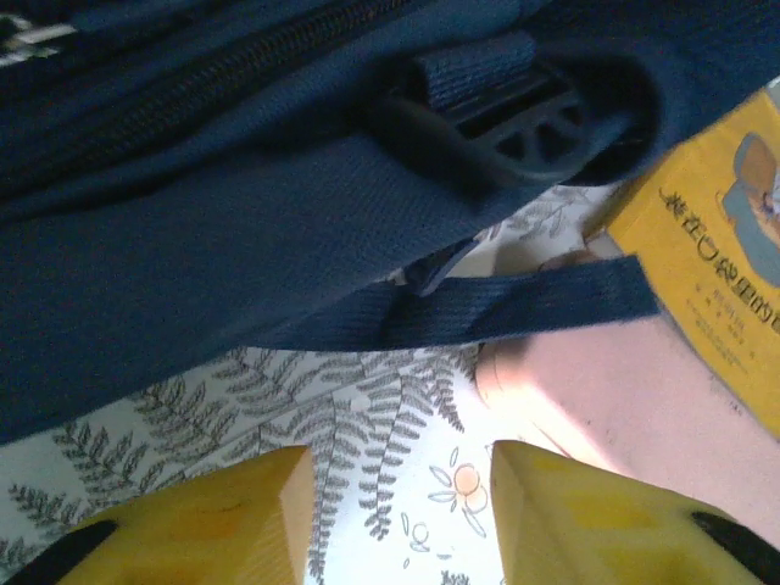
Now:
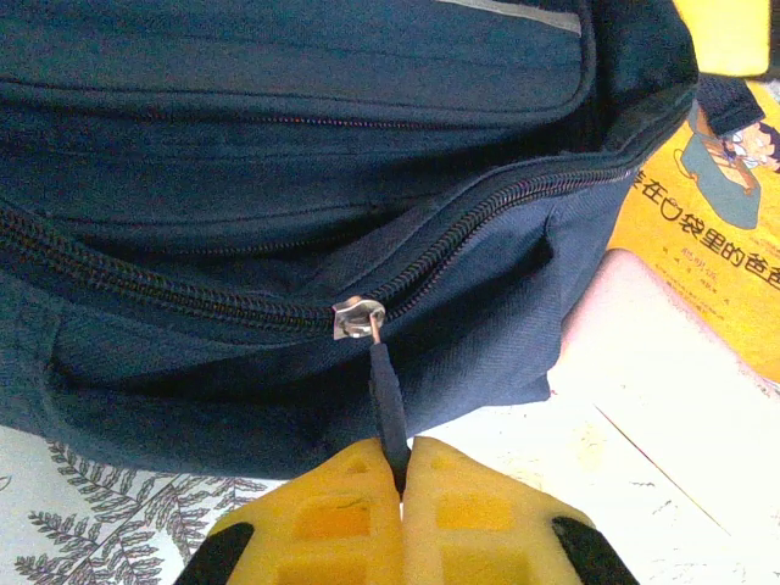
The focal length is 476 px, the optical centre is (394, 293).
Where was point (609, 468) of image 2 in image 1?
hidden
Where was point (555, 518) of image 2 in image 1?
on the gripper
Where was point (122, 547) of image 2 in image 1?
hidden
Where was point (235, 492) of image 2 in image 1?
hidden
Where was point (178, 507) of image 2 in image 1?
hidden
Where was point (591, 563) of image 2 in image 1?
on the gripper
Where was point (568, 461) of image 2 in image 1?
hidden
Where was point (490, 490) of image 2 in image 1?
on the gripper
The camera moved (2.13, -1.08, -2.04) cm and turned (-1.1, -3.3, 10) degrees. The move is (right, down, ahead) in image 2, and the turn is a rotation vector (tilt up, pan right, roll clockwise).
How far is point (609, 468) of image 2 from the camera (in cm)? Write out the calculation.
In image 1: hidden, so can't triangulate
Depth ≈ 21.5 cm
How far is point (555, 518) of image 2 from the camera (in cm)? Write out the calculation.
In image 1: it moves with the camera, so can't triangulate
Depth ≈ 6.3 cm
